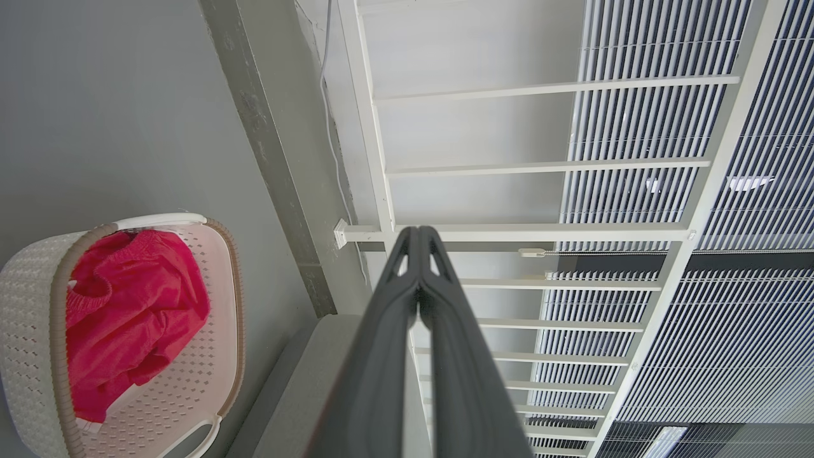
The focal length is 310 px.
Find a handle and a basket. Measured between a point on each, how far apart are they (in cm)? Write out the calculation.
Handle: pixel (165, 218), depth ≈ 32.8 cm
Basket: pixel (185, 399), depth ≈ 42.1 cm
Gap across the image ≈ 26.0 cm
Depth gap = 42.1 - 32.8 = 9.3 cm
Total distance = √(gap across the image² + depth gap²) = √(26.0² + 9.3²) = 27.6 cm
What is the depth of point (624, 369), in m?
0.98
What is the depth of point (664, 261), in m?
0.84
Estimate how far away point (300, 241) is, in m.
0.81
